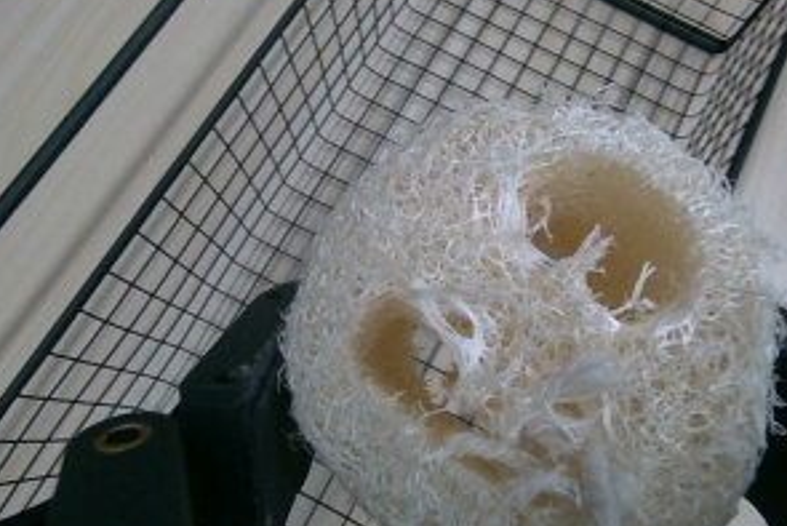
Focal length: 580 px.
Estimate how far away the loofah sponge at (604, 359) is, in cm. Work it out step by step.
Physical size ≈ 5.8 cm
Edges: (309, 267), (770, 412)
Apparent size = √((770 - 309)² + (412 - 267)²) = 483 px
Distance = focal length × physical size / apparent size = 580 × 5.8 / 483 = 7.0 cm
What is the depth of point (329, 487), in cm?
21.9
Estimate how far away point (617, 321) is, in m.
0.067
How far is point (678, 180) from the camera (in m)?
0.073
